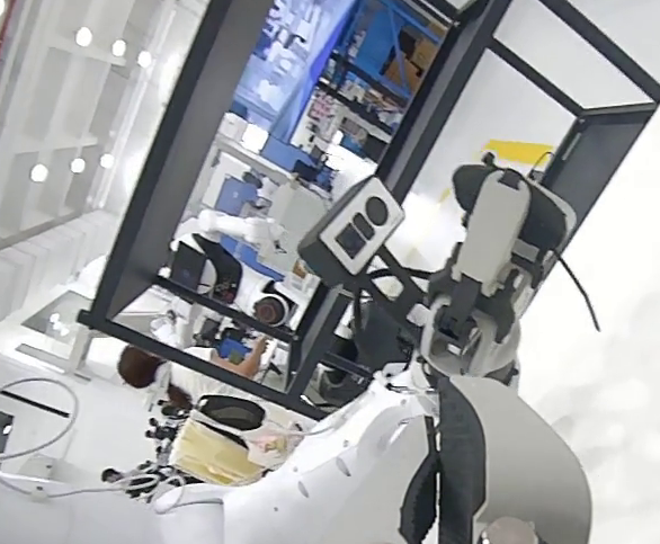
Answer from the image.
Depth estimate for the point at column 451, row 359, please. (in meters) Roughly 0.288 m.
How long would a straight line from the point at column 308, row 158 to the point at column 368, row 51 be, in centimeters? The distance is about 85.9 cm.
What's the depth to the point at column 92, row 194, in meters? 5.554 m, roughly.
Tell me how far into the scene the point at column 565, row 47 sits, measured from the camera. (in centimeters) Roughly 262.4 cm.
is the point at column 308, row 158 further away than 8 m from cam nope
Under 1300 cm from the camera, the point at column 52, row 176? yep
